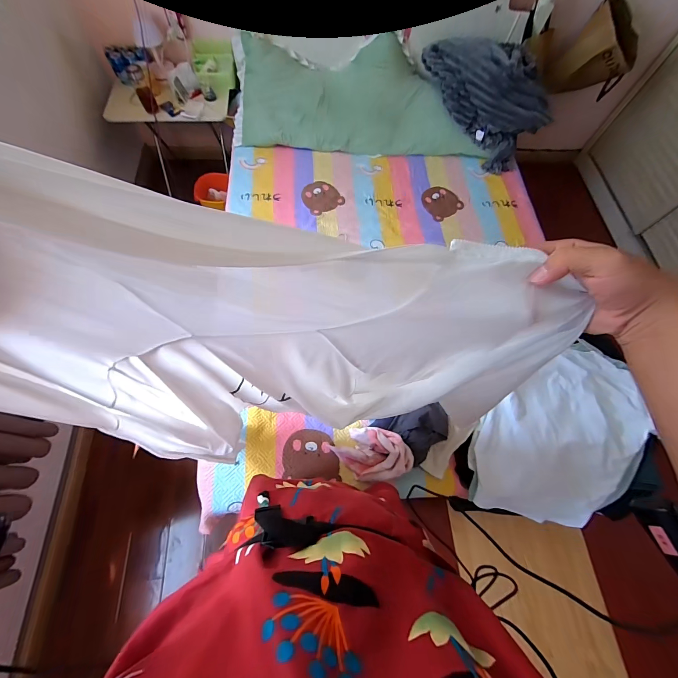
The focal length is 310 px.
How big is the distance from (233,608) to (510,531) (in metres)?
1.316

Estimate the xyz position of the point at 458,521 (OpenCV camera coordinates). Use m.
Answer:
(0.497, 0.761, 1.283)

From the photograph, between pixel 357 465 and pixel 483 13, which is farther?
pixel 483 13

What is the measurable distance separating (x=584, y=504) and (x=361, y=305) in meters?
1.130

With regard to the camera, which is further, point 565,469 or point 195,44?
point 195,44

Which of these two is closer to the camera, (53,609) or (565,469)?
(565,469)

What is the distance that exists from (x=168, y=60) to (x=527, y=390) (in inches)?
82.41

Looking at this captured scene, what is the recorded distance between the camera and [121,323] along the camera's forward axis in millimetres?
272

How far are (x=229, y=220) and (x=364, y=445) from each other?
876 mm

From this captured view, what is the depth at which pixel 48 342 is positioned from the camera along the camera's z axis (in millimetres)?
260

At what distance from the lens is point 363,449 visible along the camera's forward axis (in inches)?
37.86

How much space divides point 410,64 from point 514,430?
1703 mm

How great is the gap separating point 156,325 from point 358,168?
150.8cm

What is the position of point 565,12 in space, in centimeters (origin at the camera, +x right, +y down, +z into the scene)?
(103.8, -149.8, 141.1)

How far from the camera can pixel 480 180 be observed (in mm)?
1501

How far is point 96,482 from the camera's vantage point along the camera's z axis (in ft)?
4.173

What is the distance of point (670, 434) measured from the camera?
0.917 ft

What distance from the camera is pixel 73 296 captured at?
0.230 m

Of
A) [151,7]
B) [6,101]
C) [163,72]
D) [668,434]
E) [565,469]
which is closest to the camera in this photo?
[668,434]

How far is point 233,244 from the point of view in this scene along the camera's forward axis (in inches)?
8.56

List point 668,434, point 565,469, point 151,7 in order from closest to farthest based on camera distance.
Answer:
point 668,434 < point 565,469 < point 151,7

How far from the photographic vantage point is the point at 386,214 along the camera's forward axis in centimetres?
140.1

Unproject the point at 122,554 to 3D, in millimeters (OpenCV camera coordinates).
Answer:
(-827, 822, 1173)
